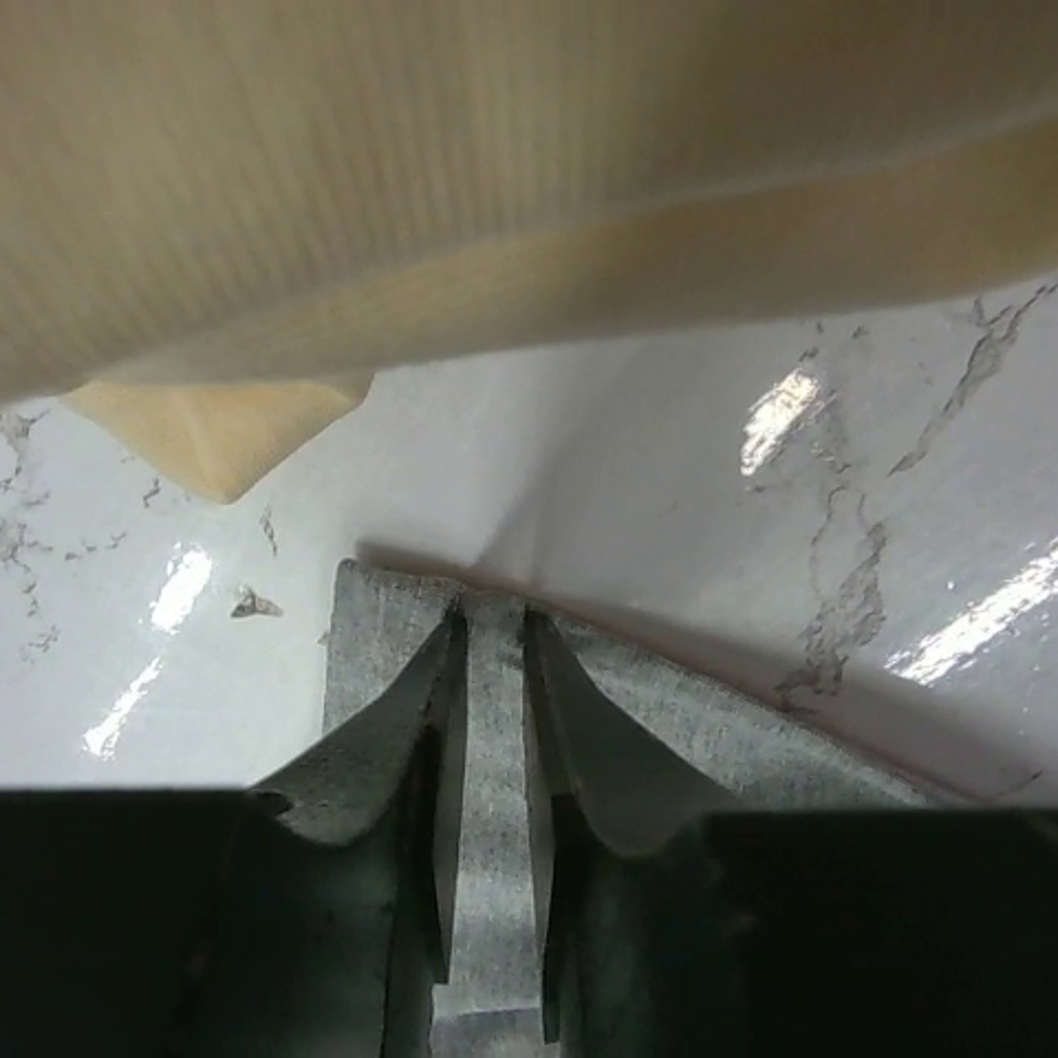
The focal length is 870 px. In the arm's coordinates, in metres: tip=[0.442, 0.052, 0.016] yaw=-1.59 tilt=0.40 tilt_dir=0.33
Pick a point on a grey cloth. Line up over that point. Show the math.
Grey cloth: at (770, 761)
Where the gripper would land: (494, 632)
Gap right in the picture ≈ 0.049 m
Gap up in the picture ≈ -0.022 m
Picture right, in the arm's axes = (cos(yaw), sin(yaw)) = (cos(-1.59), sin(-1.59)) = (-0.019, -1.000)
Picture up, in the arm's axes = (-sin(yaw), cos(yaw)) = (1.000, -0.019)
Move = gap right × picture right + gap up × picture up = 0.049 × (-0.019, -1.000) + (-0.022) × (1.000, -0.019) = (-0.023, -0.049) m
Goal = tip + move = (0.442, 0.052) + (-0.023, -0.049) = (0.419, 0.003) m
Distance to move = √((-0.023)² + (-0.049)²) = 0.054 m
Lined up before the move (within 0.02 m)? 0.054 ≥ 0.02, so no
